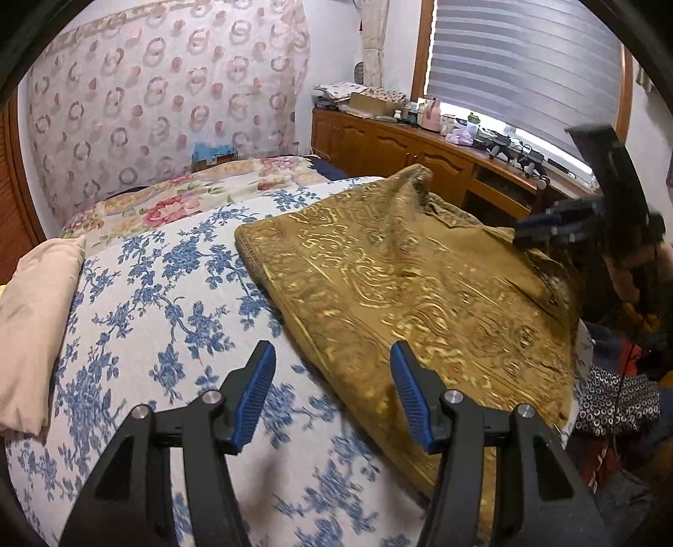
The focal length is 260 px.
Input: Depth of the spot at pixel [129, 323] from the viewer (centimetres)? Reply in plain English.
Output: 18.1 cm, roughly.
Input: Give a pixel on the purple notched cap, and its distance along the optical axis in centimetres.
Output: I don't see any purple notched cap in this image.
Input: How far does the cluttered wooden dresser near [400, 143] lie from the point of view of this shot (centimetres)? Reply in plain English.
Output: That's 135.6 cm.
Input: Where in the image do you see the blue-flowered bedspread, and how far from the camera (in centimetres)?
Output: [147, 303], 20.2 cm
